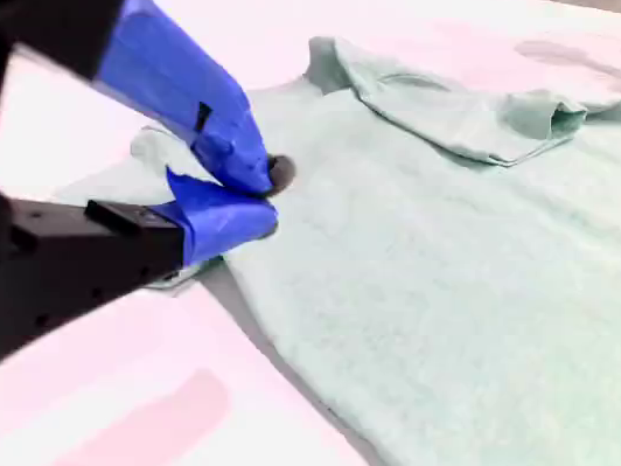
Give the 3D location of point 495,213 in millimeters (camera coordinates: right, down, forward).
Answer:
(68, -8, 184)

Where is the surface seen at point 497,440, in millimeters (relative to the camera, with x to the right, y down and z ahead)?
(42, 51, 115)

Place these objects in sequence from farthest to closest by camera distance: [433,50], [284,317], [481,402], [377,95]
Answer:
[433,50]
[377,95]
[284,317]
[481,402]

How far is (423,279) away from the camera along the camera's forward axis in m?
0.155

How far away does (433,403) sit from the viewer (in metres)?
0.121

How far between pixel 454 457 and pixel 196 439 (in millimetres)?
58

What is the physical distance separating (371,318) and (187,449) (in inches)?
2.25

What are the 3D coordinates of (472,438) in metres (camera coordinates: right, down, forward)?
(0.036, 0.051, 0.116)

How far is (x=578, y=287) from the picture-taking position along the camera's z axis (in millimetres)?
153

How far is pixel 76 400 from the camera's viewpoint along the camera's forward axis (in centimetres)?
13.1

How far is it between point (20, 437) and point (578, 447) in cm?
12.6

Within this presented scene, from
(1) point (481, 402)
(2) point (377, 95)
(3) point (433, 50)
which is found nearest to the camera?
(1) point (481, 402)

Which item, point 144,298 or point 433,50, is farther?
point 433,50

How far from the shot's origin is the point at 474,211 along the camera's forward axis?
184 millimetres

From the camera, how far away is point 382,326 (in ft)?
0.458

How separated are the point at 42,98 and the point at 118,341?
19.8cm

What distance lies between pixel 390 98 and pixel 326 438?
0.187 m

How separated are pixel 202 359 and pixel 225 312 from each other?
0.059 feet

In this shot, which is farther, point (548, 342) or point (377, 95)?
point (377, 95)

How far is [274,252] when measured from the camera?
6.54 inches

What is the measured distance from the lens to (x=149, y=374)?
0.447ft

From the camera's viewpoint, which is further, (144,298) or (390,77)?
(390,77)

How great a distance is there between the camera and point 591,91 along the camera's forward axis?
0.289m
